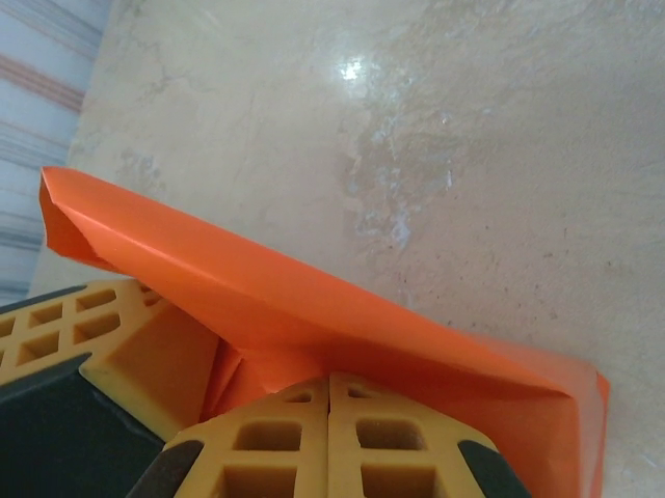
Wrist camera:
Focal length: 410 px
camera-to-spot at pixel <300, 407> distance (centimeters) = 7.5
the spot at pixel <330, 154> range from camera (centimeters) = 30.8
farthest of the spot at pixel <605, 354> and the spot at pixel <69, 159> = spot at pixel <69, 159>
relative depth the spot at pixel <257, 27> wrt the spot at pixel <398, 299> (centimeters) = 13.8
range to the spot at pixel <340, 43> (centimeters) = 32.7
